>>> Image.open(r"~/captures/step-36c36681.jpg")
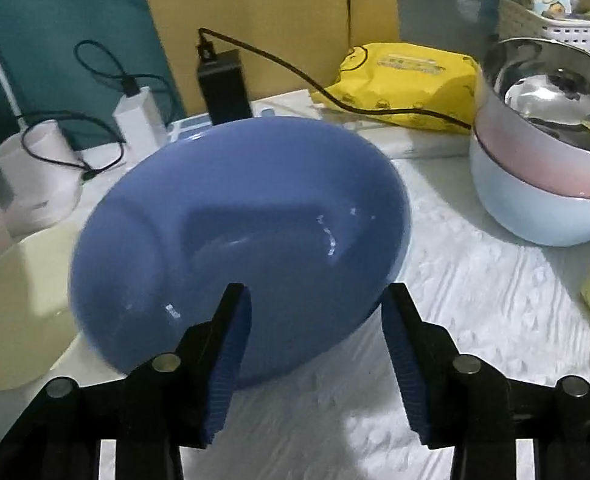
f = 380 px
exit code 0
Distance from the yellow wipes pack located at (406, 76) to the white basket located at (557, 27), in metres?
0.138 m
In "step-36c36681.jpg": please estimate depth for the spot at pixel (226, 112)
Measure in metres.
0.307 m
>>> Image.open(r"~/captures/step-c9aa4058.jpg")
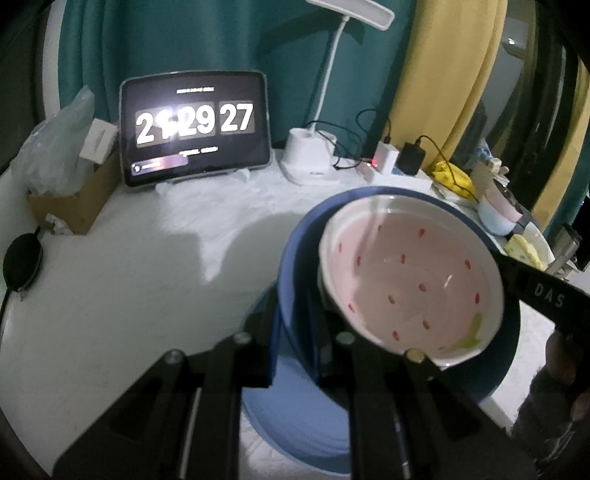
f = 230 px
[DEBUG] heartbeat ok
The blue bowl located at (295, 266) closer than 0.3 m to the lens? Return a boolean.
True
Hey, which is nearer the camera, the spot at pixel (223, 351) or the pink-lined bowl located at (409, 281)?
The spot at pixel (223, 351)
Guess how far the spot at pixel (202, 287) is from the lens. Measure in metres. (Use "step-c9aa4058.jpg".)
0.204 m
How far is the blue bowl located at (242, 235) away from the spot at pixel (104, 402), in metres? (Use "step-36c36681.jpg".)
0.168 m
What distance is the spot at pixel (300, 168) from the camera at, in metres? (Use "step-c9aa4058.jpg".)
0.392 m
